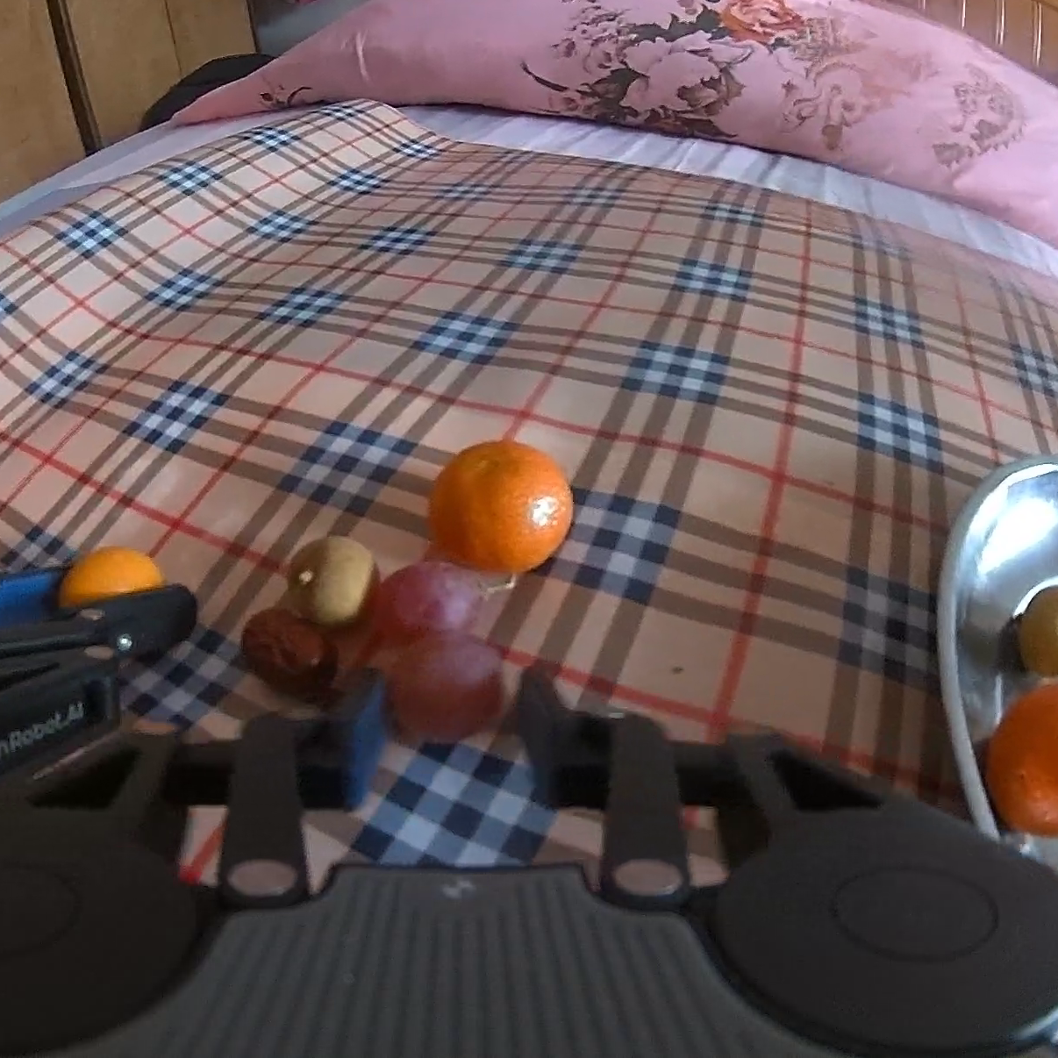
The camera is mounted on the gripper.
If the hand sits mid-frame, which side of it, left or right, has more room to spare because of the wrinkled red date?
Right.
Which side edge of the image, left or right, would the yellow-green fruit near (x=334, y=590) reach if pushed sideways along the longest route out?
Right.
After turning the image a quarter turn counterclockwise, would the yellow-green fruit near (x=334, y=590) sit below or above the mandarin near (x=501, y=519)?
Below.
If the wrinkled red date gets towed away from the middle of the image, which side goes first, left or right?
Left.
